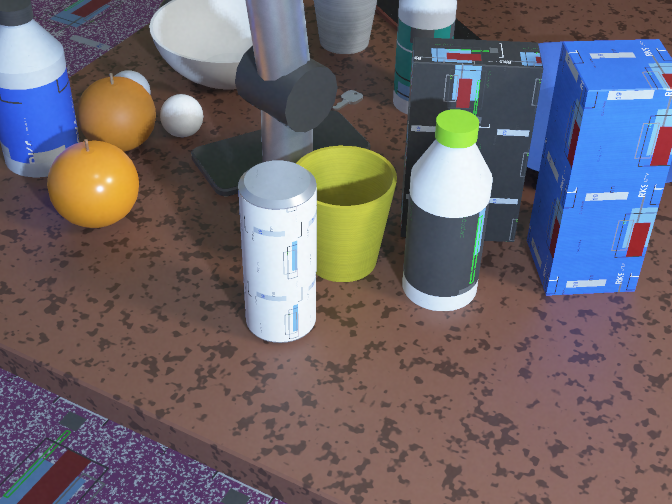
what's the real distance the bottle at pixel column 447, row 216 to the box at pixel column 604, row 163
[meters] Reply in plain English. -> They're about 0.118 m apart.
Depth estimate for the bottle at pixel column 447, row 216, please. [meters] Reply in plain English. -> It's roughly 0.727 m from the lens.
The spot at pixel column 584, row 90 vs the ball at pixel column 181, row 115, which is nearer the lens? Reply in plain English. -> It looks like the spot at pixel column 584, row 90 is nearer.
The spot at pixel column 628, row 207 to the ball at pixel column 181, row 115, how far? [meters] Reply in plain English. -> Roughly 0.412 m in a straight line.
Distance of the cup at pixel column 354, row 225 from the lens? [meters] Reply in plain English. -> 0.763 m or so.
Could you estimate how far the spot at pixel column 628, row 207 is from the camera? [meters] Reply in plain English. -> I'd say 0.750 m.
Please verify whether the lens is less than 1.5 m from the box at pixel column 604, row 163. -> yep
